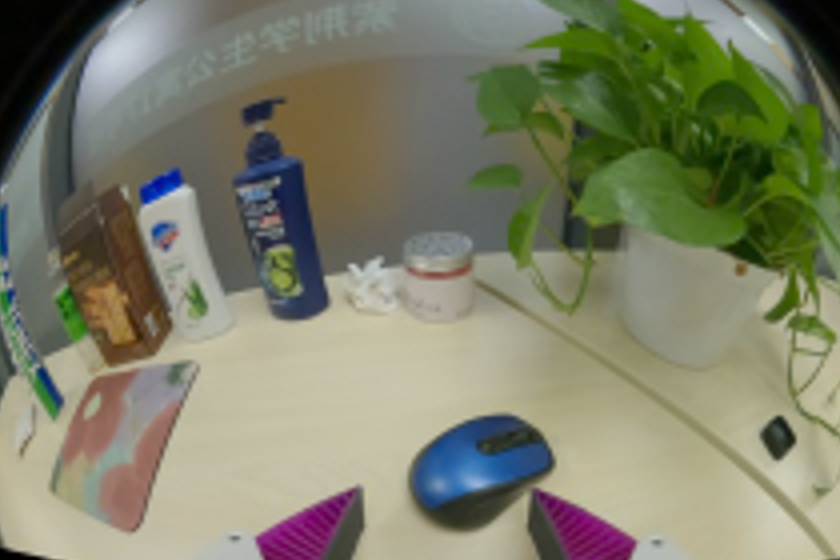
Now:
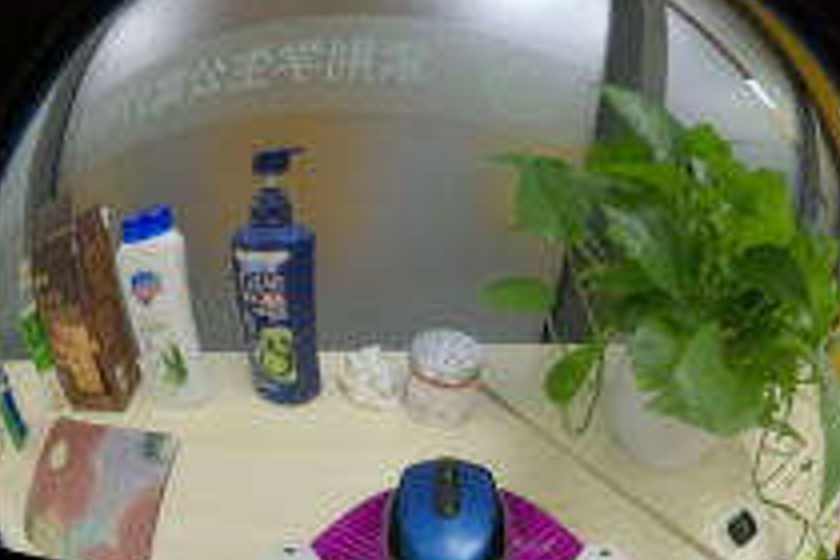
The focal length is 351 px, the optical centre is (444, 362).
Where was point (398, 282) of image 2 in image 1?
[406, 207]
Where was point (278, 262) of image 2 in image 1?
[270, 187]
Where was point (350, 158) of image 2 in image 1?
[341, 103]
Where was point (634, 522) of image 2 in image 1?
[647, 414]
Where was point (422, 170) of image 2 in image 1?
[410, 102]
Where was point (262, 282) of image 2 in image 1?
[259, 207]
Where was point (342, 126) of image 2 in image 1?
[328, 78]
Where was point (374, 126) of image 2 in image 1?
[358, 73]
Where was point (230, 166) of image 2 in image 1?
[235, 132]
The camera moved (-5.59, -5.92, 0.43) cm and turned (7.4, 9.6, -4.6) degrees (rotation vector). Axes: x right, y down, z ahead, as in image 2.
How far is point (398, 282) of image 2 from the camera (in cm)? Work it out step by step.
Same point in image 1: (406, 207)
Lens distortion: too large to triangulate
Depth ≈ 49.2 cm
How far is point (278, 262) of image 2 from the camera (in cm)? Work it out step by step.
Same point in image 1: (270, 187)
Lens distortion: too large to triangulate
Depth ≈ 24.3 cm
